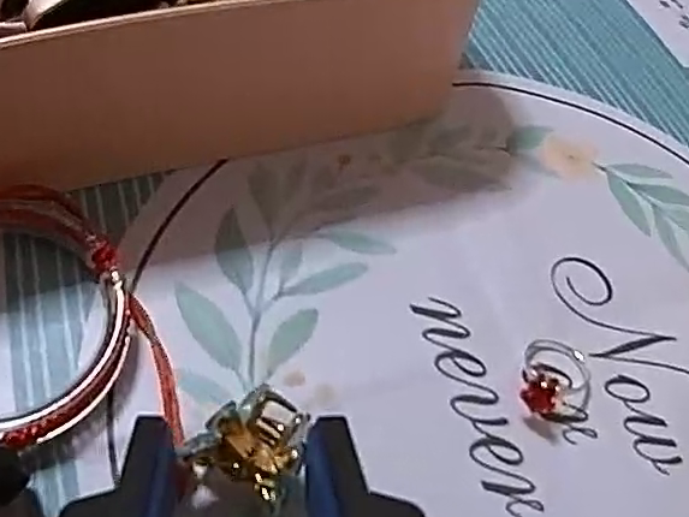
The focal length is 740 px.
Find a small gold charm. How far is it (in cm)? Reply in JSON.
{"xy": [251, 440], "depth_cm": 12.9}
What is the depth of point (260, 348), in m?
0.153
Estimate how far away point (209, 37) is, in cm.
15.3
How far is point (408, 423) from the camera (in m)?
0.143
